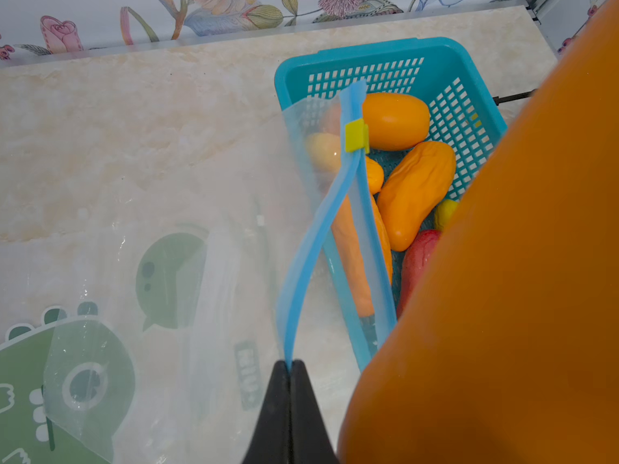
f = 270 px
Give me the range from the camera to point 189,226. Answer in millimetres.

approx. 341 mm

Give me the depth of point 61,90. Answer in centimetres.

approx. 34.8 cm

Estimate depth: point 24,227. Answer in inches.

approx. 11.9 in

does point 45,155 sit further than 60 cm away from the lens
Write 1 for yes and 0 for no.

0

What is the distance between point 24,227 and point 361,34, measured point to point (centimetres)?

approx. 56.5 cm

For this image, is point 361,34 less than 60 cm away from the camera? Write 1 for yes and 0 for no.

1

